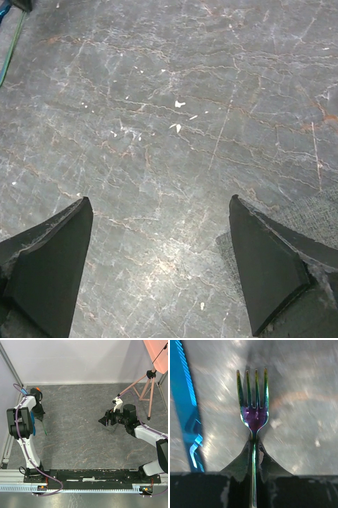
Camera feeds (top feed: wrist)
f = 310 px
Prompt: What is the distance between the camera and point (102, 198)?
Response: approximately 0.310 meters

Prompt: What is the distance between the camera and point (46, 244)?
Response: approximately 0.090 meters

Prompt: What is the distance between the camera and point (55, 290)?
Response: approximately 0.098 meters

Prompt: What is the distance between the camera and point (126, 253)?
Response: approximately 0.283 meters

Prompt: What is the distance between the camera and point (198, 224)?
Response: approximately 0.261 meters

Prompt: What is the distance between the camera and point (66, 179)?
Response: approximately 0.336 meters

